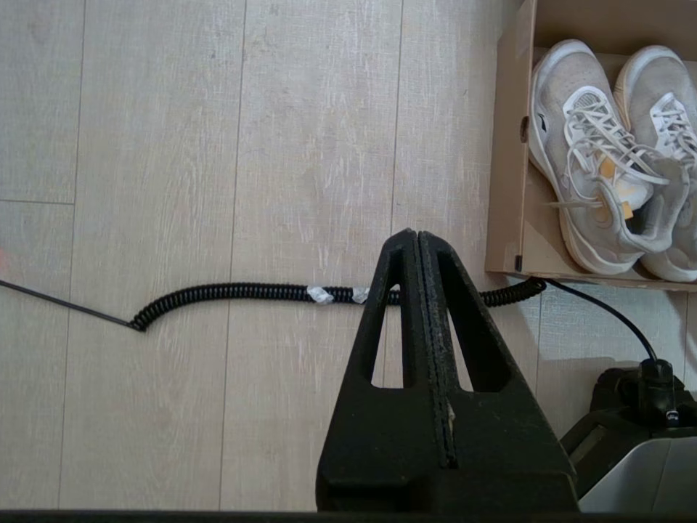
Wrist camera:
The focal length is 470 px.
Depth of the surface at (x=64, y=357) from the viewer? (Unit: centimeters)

63.9 cm.

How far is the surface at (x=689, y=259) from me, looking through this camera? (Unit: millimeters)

547 mm.

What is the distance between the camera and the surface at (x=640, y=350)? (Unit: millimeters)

631 mm.

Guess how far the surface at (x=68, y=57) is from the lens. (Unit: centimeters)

64.4 cm.

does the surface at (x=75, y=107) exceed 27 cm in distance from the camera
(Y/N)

Y.

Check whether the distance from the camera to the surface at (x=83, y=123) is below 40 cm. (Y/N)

N.

